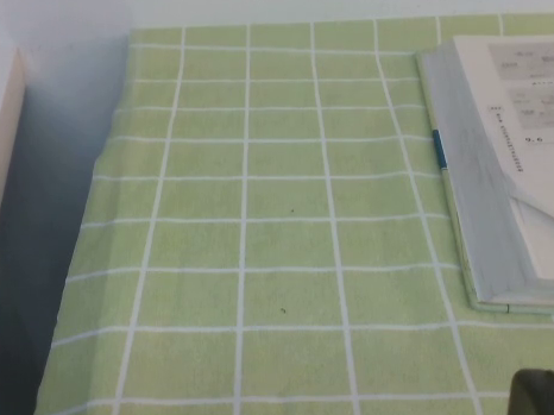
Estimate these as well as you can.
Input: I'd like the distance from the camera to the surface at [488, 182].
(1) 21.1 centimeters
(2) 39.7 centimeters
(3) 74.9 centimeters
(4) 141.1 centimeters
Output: 2
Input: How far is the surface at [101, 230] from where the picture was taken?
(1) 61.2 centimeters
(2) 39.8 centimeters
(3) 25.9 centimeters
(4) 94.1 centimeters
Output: 2
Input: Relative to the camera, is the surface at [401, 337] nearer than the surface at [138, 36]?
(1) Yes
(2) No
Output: 1
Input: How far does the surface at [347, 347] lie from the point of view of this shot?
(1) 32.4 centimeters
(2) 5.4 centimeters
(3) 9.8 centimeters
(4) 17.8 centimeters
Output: 1
